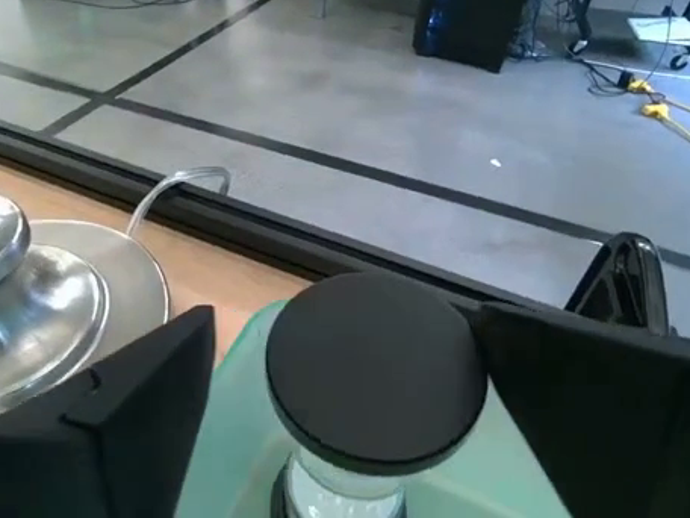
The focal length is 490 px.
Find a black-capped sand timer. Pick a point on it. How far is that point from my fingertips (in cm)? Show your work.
Where the fingertips would meet: pixel (354, 327), depth ≈ 10.9 cm
Black-capped sand timer: pixel (374, 367), depth ≈ 10.1 cm
Ahead = object depth - fingertip depth = 10.1 - 10.9 = -0.8 cm
Right of the fingertips ≈ 0.3 cm
Down from the fingertips ≈ 0.7 cm
Straight-line distance = sqrt(ahead^2 + right^2 + down^2) = sqrt((-0.8)^2 + 0.3^2 + 0.7^2) = 1.1 cm
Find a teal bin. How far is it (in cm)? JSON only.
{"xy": [487, 482], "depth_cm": 17.9}
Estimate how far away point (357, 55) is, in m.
2.561
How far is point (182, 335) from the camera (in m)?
0.088
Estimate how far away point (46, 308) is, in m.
0.171
